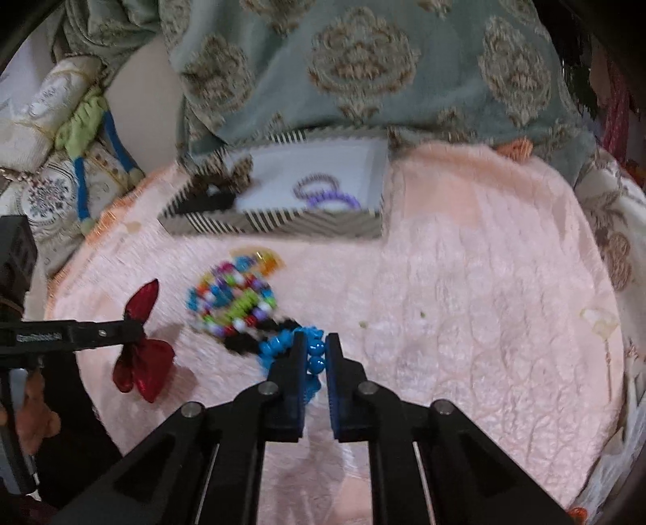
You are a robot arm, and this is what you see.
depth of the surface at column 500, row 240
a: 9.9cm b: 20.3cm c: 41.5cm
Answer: b: 20.3cm
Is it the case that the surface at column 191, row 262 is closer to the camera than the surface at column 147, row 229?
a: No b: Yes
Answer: b: Yes
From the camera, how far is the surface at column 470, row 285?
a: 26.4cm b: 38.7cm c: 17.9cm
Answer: c: 17.9cm
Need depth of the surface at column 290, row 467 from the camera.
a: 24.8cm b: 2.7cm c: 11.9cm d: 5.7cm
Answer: c: 11.9cm
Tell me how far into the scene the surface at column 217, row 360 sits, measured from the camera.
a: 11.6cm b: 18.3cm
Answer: b: 18.3cm
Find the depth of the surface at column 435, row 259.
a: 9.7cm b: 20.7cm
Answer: b: 20.7cm
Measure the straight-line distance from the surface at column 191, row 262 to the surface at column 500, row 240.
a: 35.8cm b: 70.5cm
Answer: a: 35.8cm
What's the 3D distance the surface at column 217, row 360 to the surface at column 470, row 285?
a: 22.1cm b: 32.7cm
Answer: a: 22.1cm
